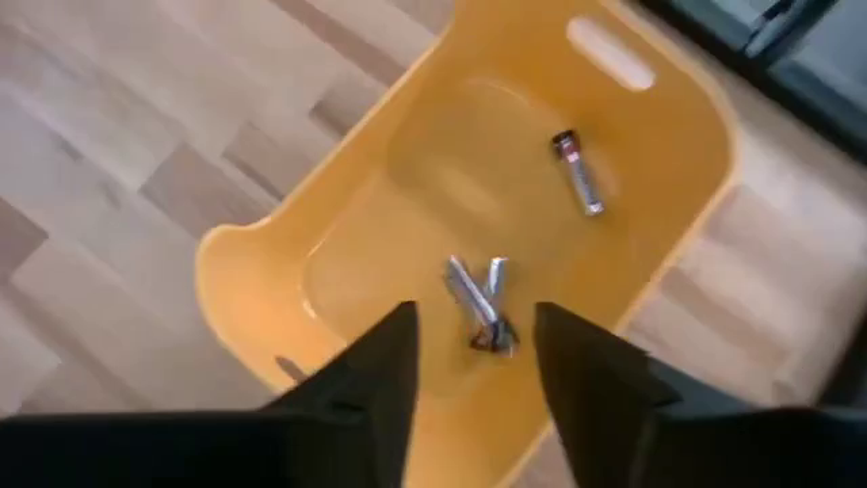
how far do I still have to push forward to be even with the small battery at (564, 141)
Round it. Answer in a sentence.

Counting only the direction the gripper points, the small battery at (564, 141) is ahead of the jaw tips by 15 cm.

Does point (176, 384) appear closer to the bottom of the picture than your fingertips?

Yes.

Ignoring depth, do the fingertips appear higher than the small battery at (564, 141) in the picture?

No.

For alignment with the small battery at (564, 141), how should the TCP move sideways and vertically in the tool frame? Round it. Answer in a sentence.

You point straight at the small battery at (564, 141) after moving 6 cm right and 2 cm up.

